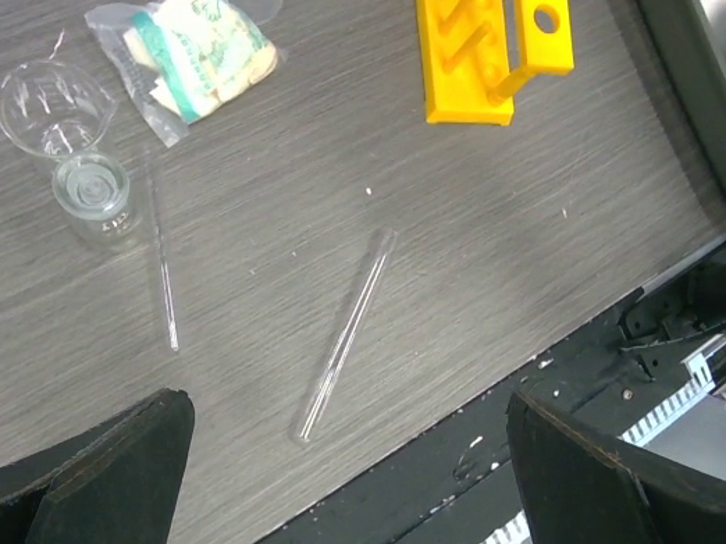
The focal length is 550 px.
Suppose the image is rotated so its left edge becomes the top edge. Would the smaller tube at column 321, row 390 be above or below the packet at column 185, row 56?
(1) above
(2) below
(2) below
A person stands across from the camera looking straight at it. To that person, is the packet at column 185, row 56 on the left or right side of the smaller tube at column 321, row 390?
(1) left
(2) right
(2) right
